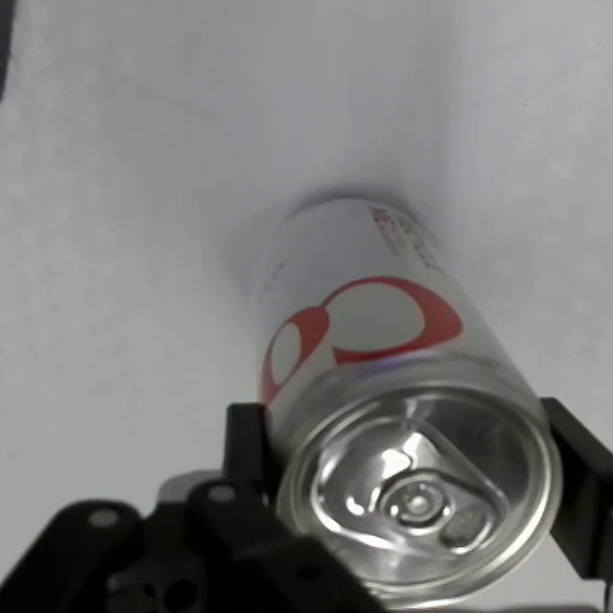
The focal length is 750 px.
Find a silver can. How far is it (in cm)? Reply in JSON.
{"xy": [407, 423], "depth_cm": 14.0}
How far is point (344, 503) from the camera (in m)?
0.15
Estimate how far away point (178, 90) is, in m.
0.21
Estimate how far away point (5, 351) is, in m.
0.26
